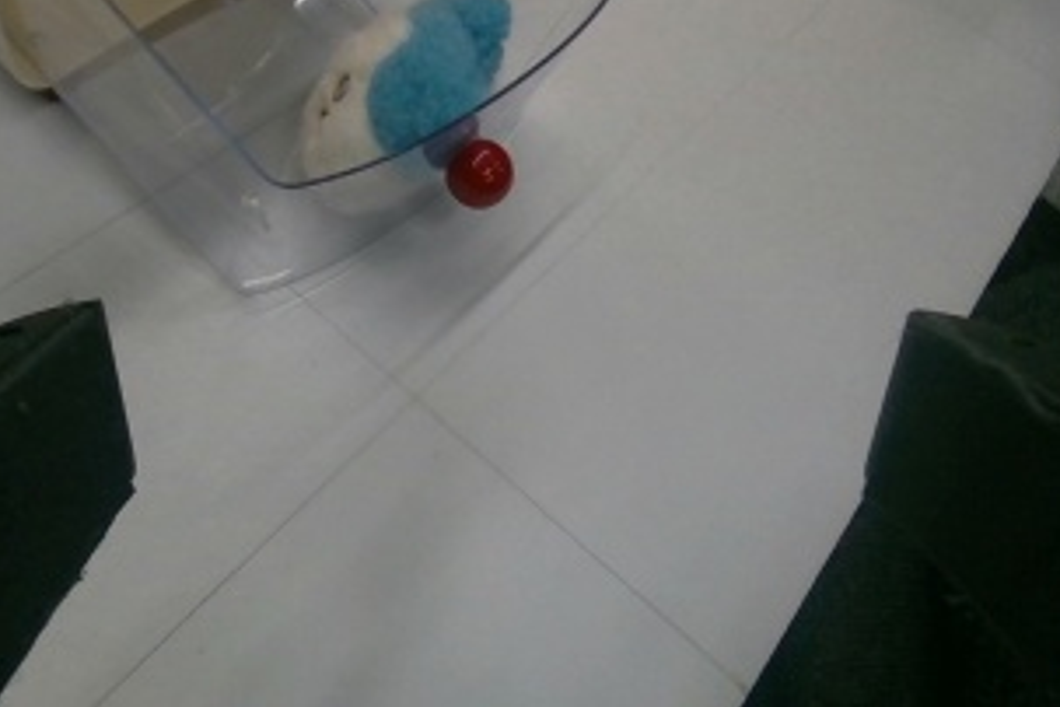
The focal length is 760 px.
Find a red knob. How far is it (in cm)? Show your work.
Location: (481, 169)
Opposite edges: (457, 198), (504, 151)
Apparent size = √((504 − 457)² + (198 − 151)²) = 66 px
Actual size ≈ 1.6 cm
Depth = focal length × actual size ÷ apparent size = 760 × 1.6 ÷ 66 = 18.4 cm
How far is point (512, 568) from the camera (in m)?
0.181
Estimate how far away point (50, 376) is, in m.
0.073
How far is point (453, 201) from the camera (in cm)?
22.5
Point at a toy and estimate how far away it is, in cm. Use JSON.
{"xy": [414, 68], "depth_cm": 17.5}
